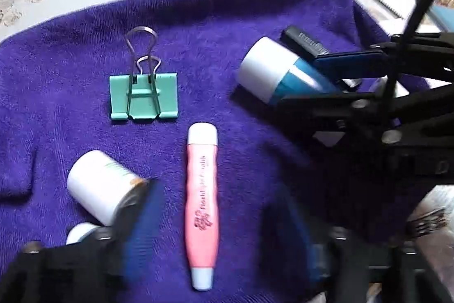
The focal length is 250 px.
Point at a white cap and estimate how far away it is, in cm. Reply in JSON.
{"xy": [266, 63], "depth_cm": 14.4}
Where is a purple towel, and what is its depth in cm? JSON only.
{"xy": [40, 99], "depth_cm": 13.8}
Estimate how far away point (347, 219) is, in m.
0.133
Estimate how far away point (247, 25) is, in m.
0.210
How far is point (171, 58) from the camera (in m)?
0.179
